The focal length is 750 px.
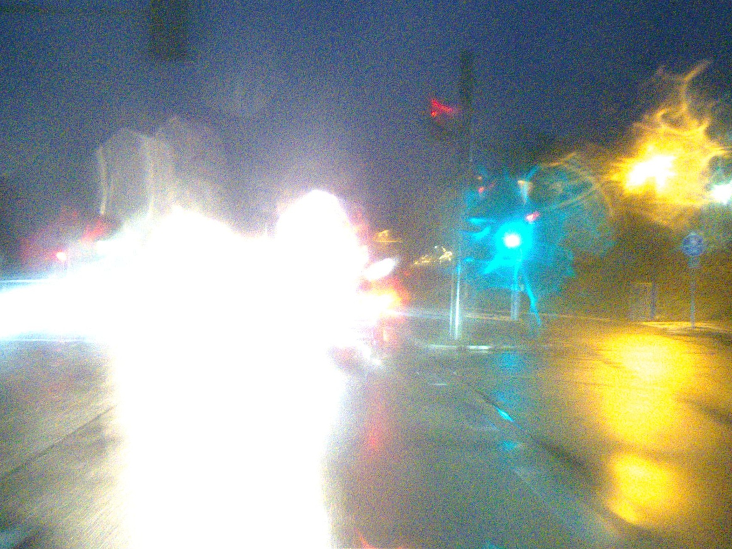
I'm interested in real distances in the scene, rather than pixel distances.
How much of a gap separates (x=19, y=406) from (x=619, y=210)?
38832 mm

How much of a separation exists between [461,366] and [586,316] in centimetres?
1727

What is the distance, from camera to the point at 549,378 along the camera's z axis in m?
10.9

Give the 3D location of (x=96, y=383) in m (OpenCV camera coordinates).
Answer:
(-3.61, 1.39, 9.98)

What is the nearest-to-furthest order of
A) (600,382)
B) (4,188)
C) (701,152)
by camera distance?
(600,382) < (701,152) < (4,188)

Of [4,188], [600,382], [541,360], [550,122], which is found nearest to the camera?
[600,382]

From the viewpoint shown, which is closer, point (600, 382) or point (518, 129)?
point (600, 382)

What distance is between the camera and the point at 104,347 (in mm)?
14097

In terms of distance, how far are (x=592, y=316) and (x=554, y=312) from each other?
178 cm

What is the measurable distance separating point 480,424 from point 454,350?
784 cm

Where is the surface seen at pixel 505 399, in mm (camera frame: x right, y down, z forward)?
(1694, 1437, 9186)

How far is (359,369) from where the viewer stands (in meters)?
12.1

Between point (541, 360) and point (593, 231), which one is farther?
point (593, 231)

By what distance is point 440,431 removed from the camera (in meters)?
7.32

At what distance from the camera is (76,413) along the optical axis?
7.86 metres

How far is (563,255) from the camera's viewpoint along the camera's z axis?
4132 centimetres

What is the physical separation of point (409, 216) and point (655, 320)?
41.6 metres

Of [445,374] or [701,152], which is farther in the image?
[701,152]

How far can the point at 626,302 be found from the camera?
30.7 m

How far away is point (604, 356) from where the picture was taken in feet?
46.9

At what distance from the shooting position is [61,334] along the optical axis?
16837 millimetres

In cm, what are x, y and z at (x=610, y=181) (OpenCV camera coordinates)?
(1306, -474, 4065)

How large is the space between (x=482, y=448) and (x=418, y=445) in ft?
1.90
